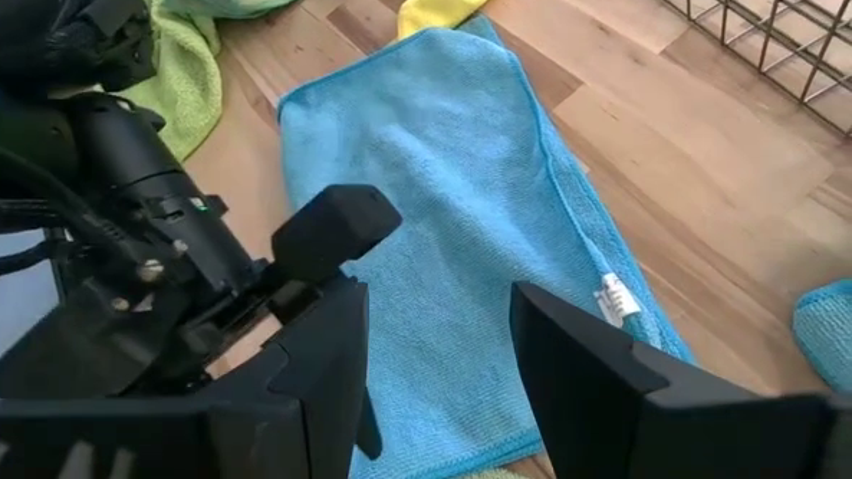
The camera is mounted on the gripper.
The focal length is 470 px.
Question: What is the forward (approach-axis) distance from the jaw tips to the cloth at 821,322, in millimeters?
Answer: 88 millimeters

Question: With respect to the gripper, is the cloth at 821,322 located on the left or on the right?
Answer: right

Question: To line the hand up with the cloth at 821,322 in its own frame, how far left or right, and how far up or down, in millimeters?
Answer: right by 183 millimeters, then down by 64 millimeters

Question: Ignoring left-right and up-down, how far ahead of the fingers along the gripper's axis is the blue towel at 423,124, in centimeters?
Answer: 24.3 centimeters

